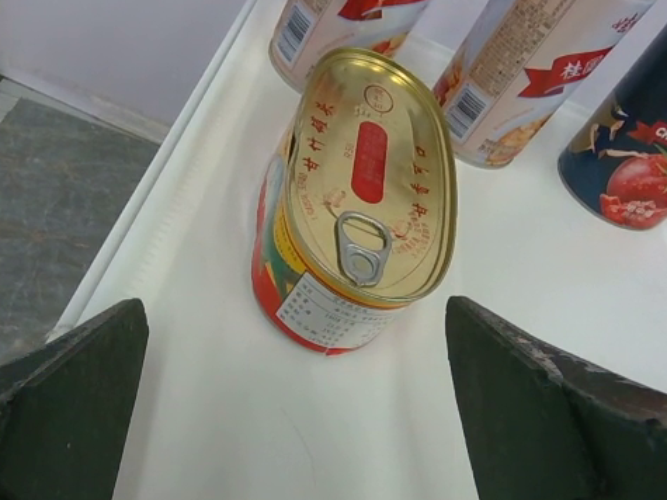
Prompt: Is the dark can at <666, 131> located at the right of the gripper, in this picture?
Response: yes

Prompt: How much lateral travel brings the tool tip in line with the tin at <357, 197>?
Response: right: 2.4 cm

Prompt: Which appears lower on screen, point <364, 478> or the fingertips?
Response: point <364, 478>

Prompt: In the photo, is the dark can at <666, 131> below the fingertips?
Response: no

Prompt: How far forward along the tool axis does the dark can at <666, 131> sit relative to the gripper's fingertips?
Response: 13.8 cm

